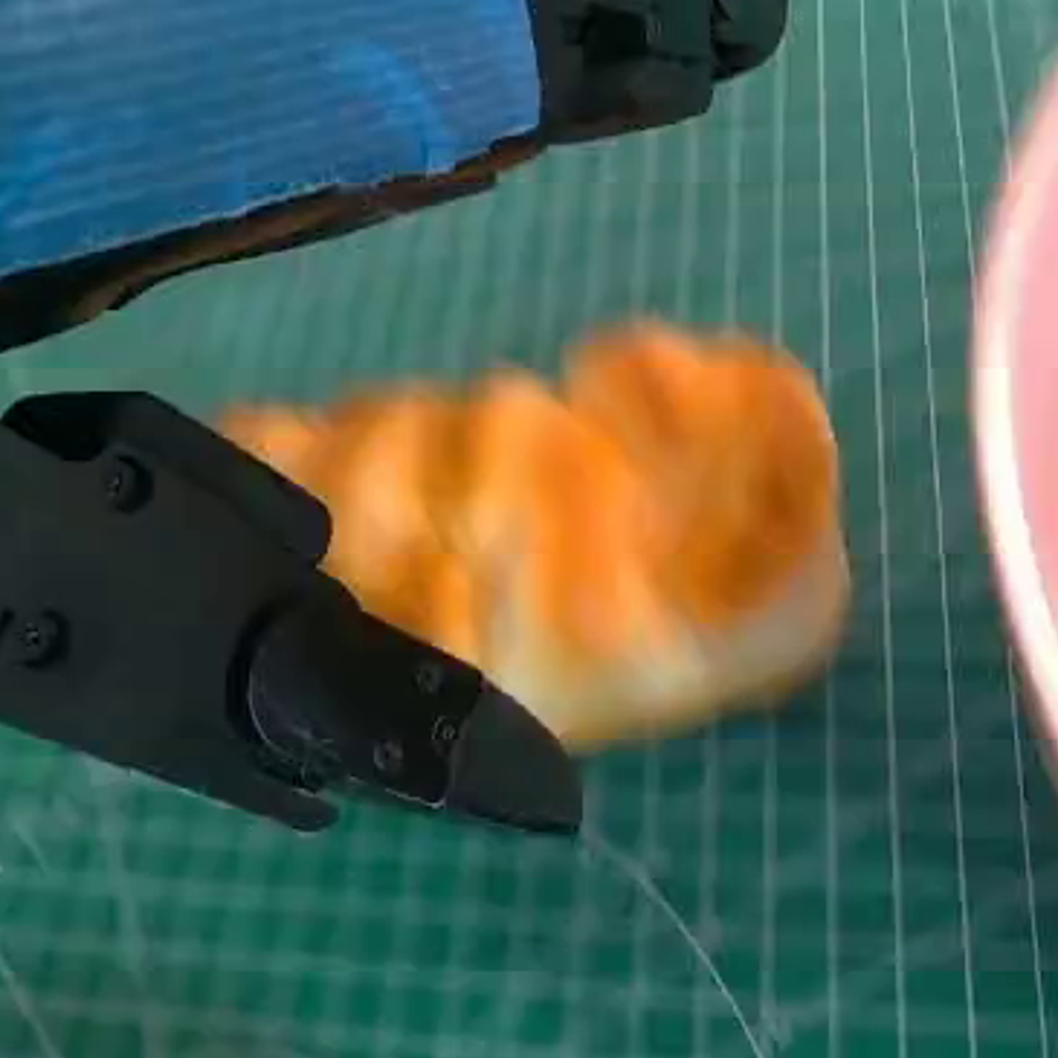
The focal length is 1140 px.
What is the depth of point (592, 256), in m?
0.257
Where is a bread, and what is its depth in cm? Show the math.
Location: (618, 534)
Edge pixels: (514, 372), (594, 746)
Span in the image = √((594 - 514)² + (746 - 372)²) = 382 px
True span ≈ 6.0 cm
Depth = focal length × true span / span in the image = 1140 × 6.0 / 382 = 17.9 cm
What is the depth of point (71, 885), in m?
0.201
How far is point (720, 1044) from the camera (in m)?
0.169
